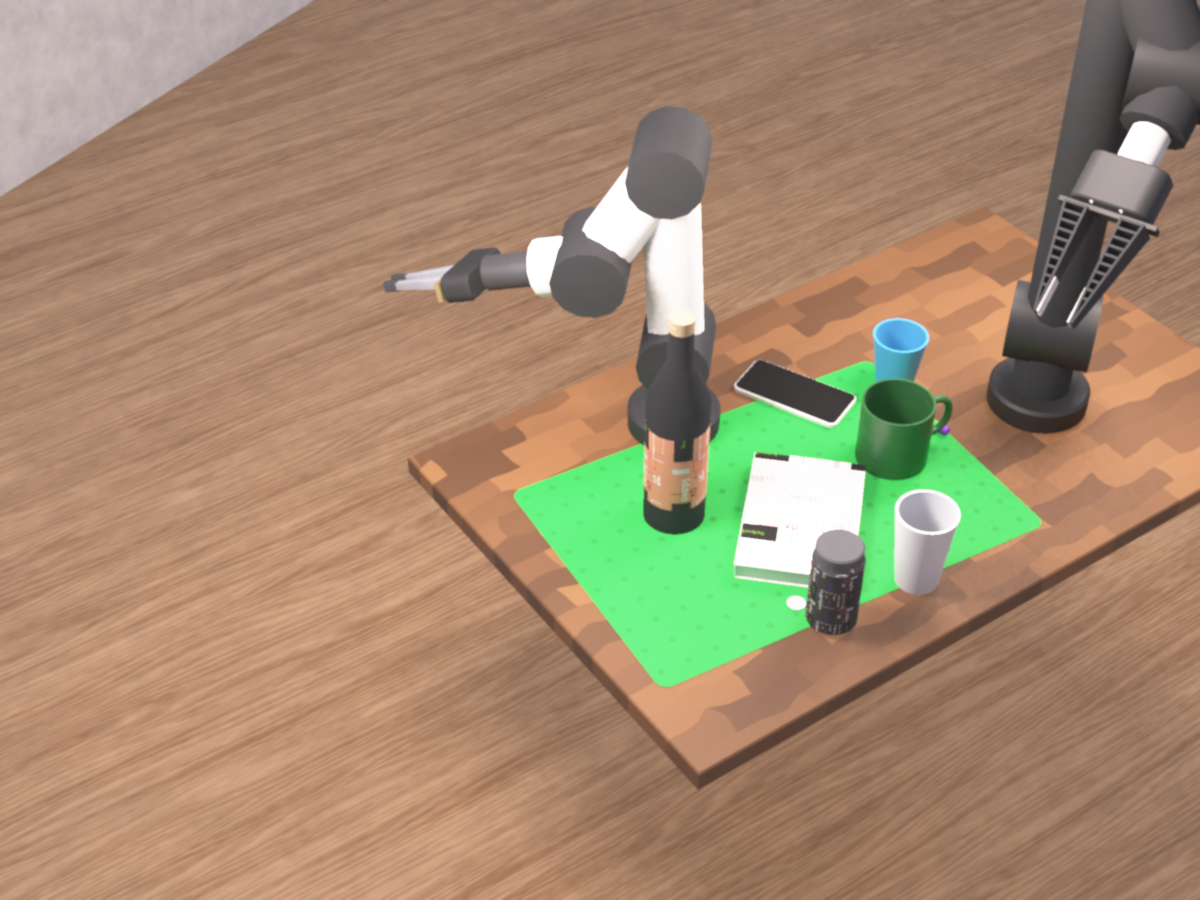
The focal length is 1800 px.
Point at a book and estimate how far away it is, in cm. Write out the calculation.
Pixel: (794, 514)
Endpoints: (744, 513), (858, 529)
Size in the image = sqrt((858 - 744)^2 + (529 - 513)^2) = 115 px
Real size: about 13.7 cm
Depth = focal length * real size / size in the image = 1800 * 13.7 / 115 = 214.4 cm
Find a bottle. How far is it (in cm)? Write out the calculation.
Pixel: (677, 435)
Endpoints: (645, 420), (709, 423)
Size in the image = sqrt((709 - 645)^2 + (423 - 420)^2) = 64 px
Real size: about 7.4 cm
Depth = focal length * real size / size in the image = 1800 * 7.4 / 64 = 208.1 cm
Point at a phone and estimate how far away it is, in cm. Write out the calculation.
Pixel: (795, 393)
Endpoints: (744, 374), (846, 413)
Size in the image = sqrt((846 - 744)^2 + (413 - 374)^2) = 109 px
Real size: about 14.9 cm
Depth = focal length * real size / size in the image = 1800 * 14.9 / 109 = 246.1 cm
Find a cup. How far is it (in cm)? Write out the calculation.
Pixel: (898, 349)
Endpoints: (874, 350), (924, 350)
Size in the image = 924 - 874 = 50 px
Real size: about 6.4 cm
Depth = focal length * real size / size in the image = 1800 * 6.4 / 50 = 230.4 cm
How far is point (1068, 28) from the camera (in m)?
4.531
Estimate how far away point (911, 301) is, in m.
2.523
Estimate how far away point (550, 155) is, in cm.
407.9
